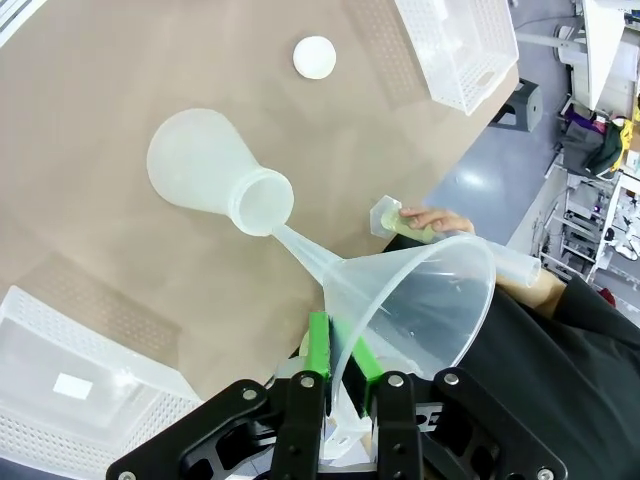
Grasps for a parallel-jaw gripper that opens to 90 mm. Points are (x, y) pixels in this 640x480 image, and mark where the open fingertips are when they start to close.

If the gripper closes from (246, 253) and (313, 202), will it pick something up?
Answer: Yes

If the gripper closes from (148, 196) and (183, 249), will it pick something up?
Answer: No

